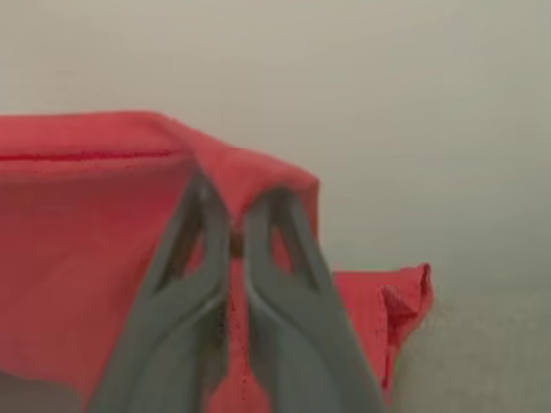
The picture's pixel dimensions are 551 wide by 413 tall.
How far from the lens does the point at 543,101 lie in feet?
1.344

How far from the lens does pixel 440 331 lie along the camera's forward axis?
31.5 centimetres

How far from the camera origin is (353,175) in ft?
1.513

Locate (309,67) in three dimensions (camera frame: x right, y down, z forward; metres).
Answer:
(0.021, -0.086, 0.427)

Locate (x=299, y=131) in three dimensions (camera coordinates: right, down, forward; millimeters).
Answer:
(16, -49, 453)

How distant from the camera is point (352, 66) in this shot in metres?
0.422

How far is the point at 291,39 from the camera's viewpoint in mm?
420

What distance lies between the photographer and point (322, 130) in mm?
449

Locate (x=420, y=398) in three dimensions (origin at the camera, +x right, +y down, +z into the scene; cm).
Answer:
(5.8, 7.6, 28.3)

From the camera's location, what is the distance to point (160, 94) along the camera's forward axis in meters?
0.458

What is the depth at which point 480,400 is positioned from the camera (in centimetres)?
27.4

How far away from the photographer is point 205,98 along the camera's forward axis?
45.4cm
